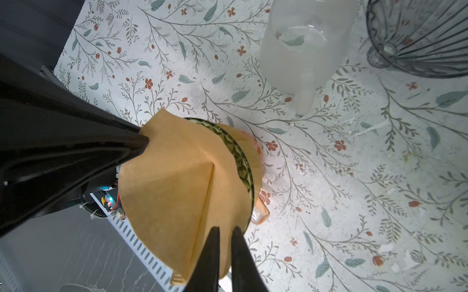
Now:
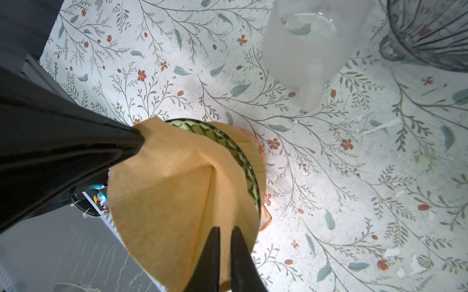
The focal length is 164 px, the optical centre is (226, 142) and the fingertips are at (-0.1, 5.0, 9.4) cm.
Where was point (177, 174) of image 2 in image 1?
[180, 168]
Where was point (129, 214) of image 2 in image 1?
[137, 203]
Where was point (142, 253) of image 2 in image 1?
[148, 237]
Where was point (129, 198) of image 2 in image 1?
[137, 189]
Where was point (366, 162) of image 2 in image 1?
[358, 162]
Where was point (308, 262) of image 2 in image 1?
[307, 259]
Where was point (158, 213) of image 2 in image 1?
[162, 203]
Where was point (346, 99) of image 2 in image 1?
[338, 103]
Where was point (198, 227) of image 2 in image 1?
[199, 218]
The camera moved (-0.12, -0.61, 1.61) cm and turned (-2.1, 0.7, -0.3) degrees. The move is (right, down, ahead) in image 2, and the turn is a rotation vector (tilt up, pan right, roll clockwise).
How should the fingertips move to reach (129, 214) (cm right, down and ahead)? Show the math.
Match in image 1: (137, 203)
Lens distortion: small
With the camera's turn undone = (137, 203) rotated by (2.1, -0.7, 0.3) degrees = (135, 196)
Shift in y = 196 - 214 = -18 px
Pixels from centre = 196 - 142 = 54 px
Depth = (focal length · move down - pixels from centre · move ahead) / shift = (164 · (-0.61) - 54 · 1.61) / (-18) = (-100.04 - 86.94) / (-18) = -186.98 / (-18) = 10.4 cm
Right of the camera ≈ -6.1 cm
Down from the camera ≈ 4.3 cm
From the fingertips = (right, down, depth) - fingertips = (-6.1, 4.3, 10.4) - (-0.1, 5.0, 9.4) = (-6.0, -0.7, 1.0) cm
Is that point where the fingertips would close? no
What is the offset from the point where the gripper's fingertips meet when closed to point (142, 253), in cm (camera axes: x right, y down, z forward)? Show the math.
Match in image 1: (148, 237)
Lens distortion: small
With the camera's turn undone = (148, 237) rotated by (2.1, -0.7, 0.3) degrees = (147, 229)
Shift in y = 229 - 253 = -24 px
Pixels from centre = 229 - 142 = 87 px
Depth = (focal length · move down - pixels from centre · move ahead) / shift = (164 · (-0.61) - 87 · 1.61) / (-24) = (-100.04 - 140.07) / (-24) = -240.11 / (-24) = 10.0 cm
Right of the camera ≈ -5.1 cm
Down from the camera ≈ 6.4 cm
From the fingertips = (right, down, depth) - fingertips = (-5.1, 6.4, 10.0) - (-0.1, 5.0, 9.4) = (-5.0, 1.4, 0.6) cm
Is that point where the fingertips would close? maybe
